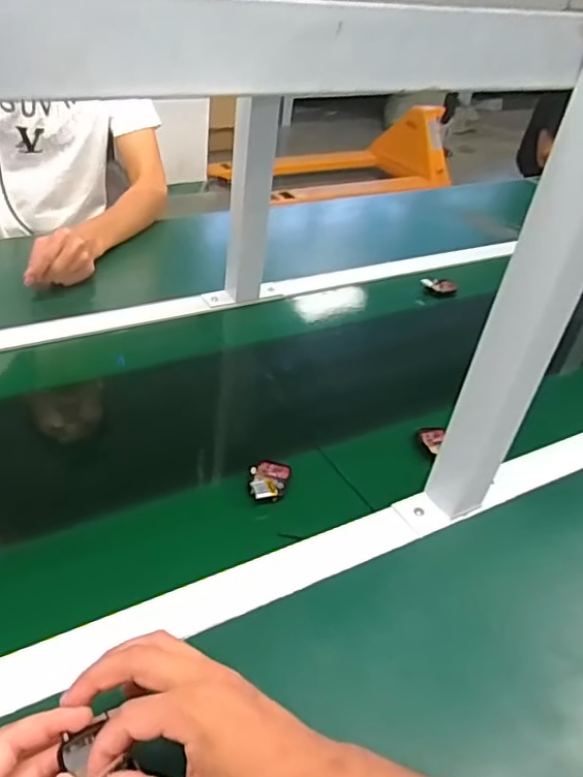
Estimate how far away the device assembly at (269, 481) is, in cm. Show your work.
Endpoints: (249, 480), (289, 480)
Physical size ≈ 3.9 cm
Size in the image = 289 - 249 = 40 px
Focal length ≈ 590 px
Distance = focal length × physical size / size in the image = 590 × 3.9 / 40 = 57.5 cm
